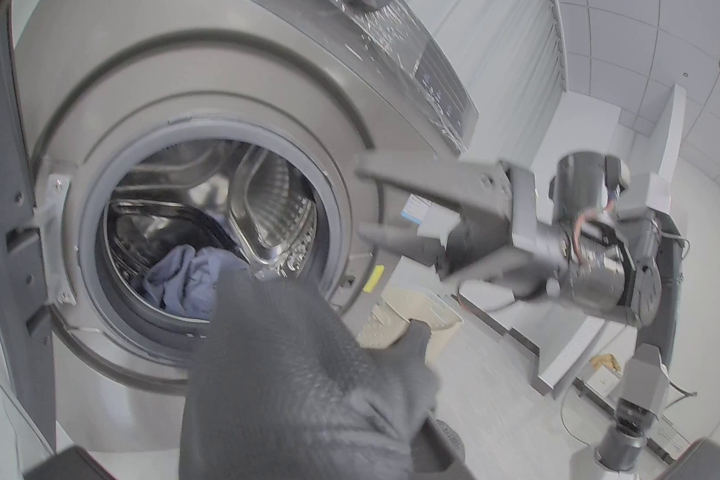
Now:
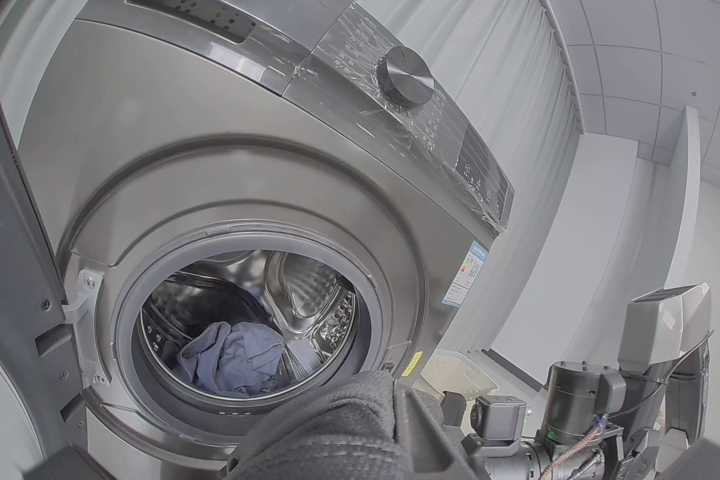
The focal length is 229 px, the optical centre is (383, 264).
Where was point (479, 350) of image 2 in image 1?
[449, 295]
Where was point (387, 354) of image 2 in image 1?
[348, 265]
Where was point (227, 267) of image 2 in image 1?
[191, 193]
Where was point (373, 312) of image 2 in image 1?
[331, 214]
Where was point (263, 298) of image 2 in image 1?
[228, 226]
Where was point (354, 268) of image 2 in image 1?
[311, 163]
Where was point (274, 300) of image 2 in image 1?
[239, 227]
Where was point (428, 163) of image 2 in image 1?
[386, 66]
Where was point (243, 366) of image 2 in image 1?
[209, 292]
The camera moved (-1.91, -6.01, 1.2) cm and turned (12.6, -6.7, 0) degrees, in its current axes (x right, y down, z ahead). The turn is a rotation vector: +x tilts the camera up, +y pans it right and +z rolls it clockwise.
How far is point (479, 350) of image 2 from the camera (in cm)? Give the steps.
Match in image 1: (449, 295)
Lens distortion: too large to triangulate
Estimated depth: about 226.8 cm
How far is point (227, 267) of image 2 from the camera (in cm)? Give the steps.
Match in image 1: (191, 193)
Lens distortion: too large to triangulate
Estimated depth: about 41.5 cm
